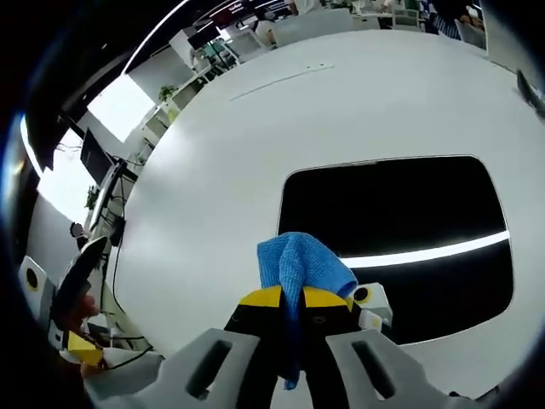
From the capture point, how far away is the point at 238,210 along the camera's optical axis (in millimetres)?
205

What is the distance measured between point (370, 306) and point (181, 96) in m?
4.847

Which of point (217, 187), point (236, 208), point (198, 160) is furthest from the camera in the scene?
point (198, 160)

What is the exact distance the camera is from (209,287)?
0.173 metres

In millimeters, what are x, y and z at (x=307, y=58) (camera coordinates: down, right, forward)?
(-433, 75, 380)

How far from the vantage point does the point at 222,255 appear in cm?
18.5

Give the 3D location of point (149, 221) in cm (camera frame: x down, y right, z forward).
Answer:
(2.7, -27.7, 30.1)

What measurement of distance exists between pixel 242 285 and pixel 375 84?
352mm

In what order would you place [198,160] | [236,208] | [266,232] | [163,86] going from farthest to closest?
[163,86] → [198,160] → [236,208] → [266,232]

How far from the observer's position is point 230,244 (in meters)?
0.188

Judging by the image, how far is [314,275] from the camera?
11.0 cm

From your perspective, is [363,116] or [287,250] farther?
[363,116]

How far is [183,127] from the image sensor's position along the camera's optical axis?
0.492m

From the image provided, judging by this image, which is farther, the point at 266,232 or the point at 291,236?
the point at 266,232

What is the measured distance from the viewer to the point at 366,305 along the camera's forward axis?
10.0 cm

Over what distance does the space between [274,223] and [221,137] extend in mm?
225

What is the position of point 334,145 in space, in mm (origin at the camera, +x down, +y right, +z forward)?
(-73, 61, 192)

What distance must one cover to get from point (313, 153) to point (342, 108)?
9.6 cm

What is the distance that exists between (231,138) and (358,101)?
0.218 m

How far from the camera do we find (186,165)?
0.321m

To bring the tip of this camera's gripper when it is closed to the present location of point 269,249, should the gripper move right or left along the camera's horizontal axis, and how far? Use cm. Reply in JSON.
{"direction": "left", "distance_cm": 2.0}

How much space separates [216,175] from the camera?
10.04 inches

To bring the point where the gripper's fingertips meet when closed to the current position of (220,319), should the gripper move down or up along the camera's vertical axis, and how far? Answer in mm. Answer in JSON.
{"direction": "down", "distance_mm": 59}

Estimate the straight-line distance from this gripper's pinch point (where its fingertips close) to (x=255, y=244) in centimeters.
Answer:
6.4

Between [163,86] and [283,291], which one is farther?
[163,86]

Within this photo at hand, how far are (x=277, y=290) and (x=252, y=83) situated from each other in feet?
1.664

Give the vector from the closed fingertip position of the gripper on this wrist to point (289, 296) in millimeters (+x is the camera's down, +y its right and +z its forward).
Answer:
(-2, -7, -29)
